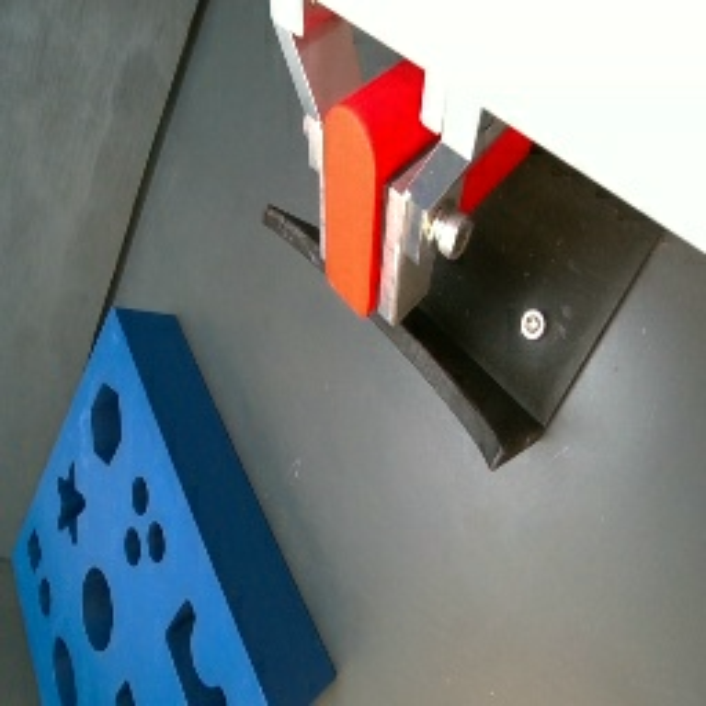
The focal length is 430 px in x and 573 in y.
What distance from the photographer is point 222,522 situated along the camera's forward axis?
0.255 m

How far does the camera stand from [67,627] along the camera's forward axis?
32.0 centimetres

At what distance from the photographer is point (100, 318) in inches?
15.51

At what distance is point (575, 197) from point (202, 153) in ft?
0.853

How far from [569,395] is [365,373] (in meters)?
0.103

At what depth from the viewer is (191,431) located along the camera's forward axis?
0.920ft

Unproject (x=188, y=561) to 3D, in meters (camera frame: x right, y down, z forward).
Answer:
(-0.089, 0.088, 0.244)

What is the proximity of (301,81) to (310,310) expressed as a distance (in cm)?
14.6

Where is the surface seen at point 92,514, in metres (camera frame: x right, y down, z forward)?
(-0.180, 0.085, 0.306)

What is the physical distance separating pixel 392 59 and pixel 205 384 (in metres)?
0.205

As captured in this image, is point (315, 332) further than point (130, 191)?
No

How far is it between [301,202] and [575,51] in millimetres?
219

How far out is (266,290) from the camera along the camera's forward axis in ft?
0.937

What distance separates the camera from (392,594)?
22.8cm

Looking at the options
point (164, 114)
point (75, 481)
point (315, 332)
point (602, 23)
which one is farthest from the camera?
point (164, 114)

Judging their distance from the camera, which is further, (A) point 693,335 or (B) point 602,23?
(A) point 693,335

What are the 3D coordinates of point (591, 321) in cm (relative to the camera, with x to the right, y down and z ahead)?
(10.0, -1.1, 17.4)

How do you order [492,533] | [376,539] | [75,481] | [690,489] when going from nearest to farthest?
[690,489] → [492,533] → [376,539] → [75,481]

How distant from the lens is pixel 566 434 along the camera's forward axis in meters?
0.184

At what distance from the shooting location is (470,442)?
0.208 m

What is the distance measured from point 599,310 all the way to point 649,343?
0.81 inches

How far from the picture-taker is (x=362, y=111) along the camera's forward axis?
11.2cm

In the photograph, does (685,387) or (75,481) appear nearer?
(685,387)
